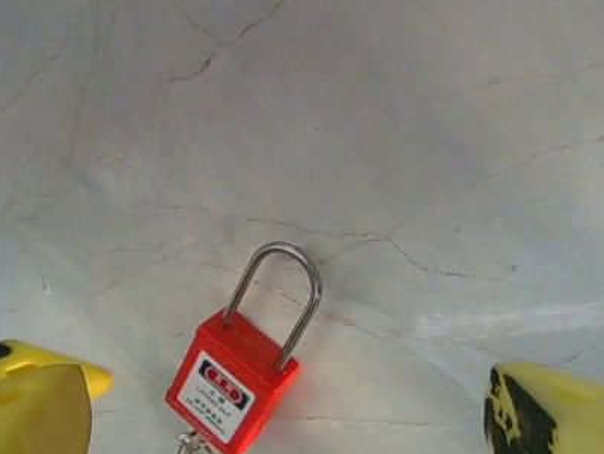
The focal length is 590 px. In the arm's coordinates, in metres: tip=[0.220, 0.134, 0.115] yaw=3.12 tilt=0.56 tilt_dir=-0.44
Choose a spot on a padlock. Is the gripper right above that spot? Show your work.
Padlock: pixel (231, 380)
Going straight down, the gripper lands at: (456, 211)
Offset right in the picture: about -0.074 m
Offset up in the picture: about -0.072 m
Picture right, in the arm's axes = (cos(yaw), sin(yaw)) = (cos(3.12), sin(3.12)) = (-1.000, 0.022)
Picture up, in the arm's axes = (-sin(yaw), cos(yaw)) = (-0.022, -1.000)
Move = offset right * picture right + offset up * picture up = -0.074 * (-1.000, 0.022) + (-0.072) * (-0.022, -1.000) = (0.076, 0.070) m
Goal = tip + move = (0.220, 0.134) + (0.076, 0.070) = (0.296, 0.204) m
Distance to move = sqrt(0.076^2 + 0.070^2) = 0.103 m
Lined up (within 0.02 m)? 0.103 >= 0.02, so no
